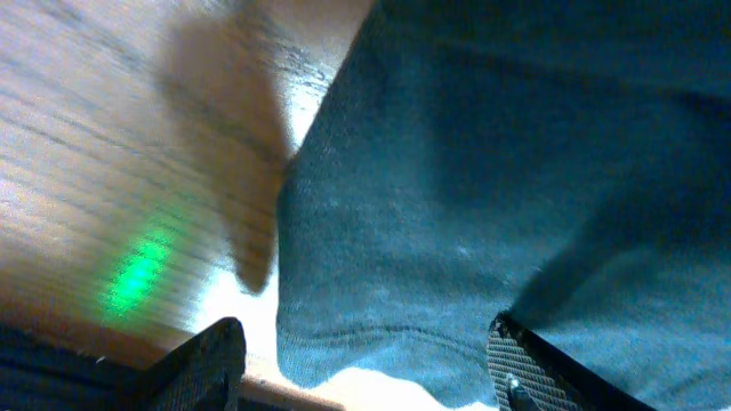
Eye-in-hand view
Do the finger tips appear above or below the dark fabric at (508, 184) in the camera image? Below.
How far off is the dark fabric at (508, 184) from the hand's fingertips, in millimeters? 54mm.
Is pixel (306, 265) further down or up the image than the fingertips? Up.
